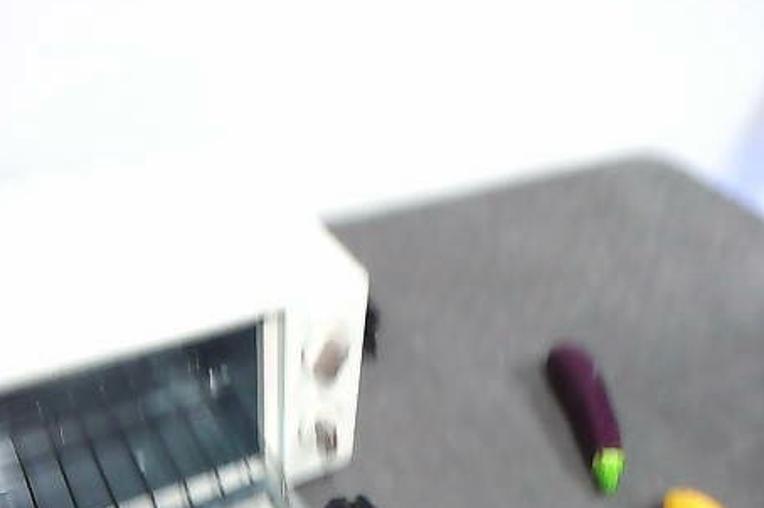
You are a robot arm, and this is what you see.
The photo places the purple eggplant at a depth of twenty-eight inches.
